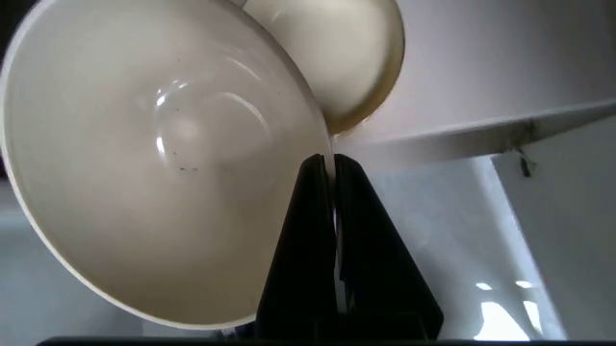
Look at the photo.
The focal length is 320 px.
**Question:** Camera distance of the spot at pixel 515,275 in cm? A rough figure will do. Number only.
**Answer:** 55

**Question:** Where in the image can you see a bowl?
**Answer:** 164,153

**Question:** In terms of distance to the camera, which is greater: the spot at pixel 455,299 or the spot at pixel 551,15?
**Answer:** spot at pixel 455,299

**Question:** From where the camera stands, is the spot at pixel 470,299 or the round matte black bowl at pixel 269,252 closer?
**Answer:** No round matte black bowl in view

